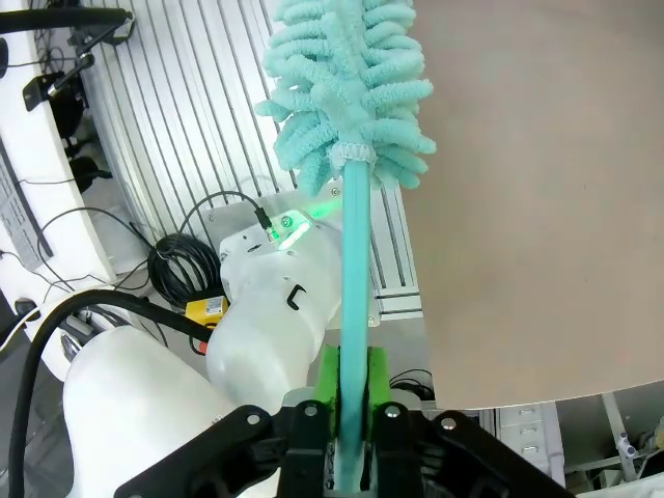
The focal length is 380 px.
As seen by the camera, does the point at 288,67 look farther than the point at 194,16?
No

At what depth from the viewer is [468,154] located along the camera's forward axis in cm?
30.3

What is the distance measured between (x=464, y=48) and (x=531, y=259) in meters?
0.203

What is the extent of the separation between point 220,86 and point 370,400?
0.442 meters

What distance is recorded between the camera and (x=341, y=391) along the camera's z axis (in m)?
0.130

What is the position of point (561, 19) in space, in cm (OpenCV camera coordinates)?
(19.1, -19.3, 21.5)

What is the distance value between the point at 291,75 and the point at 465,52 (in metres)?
0.203

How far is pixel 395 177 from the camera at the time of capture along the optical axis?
5.80 inches

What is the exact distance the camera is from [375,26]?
0.135 metres

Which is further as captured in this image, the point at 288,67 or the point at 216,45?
the point at 216,45

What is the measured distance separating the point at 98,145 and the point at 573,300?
2.316 feet

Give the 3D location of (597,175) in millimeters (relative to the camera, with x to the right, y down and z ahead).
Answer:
(239, -74, 266)

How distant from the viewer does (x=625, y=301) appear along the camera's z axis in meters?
0.305

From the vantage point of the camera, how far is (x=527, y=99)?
0.856 feet

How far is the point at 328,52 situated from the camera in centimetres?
13.1

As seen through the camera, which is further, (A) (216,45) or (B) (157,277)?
(B) (157,277)

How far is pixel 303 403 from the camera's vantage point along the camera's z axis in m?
0.114
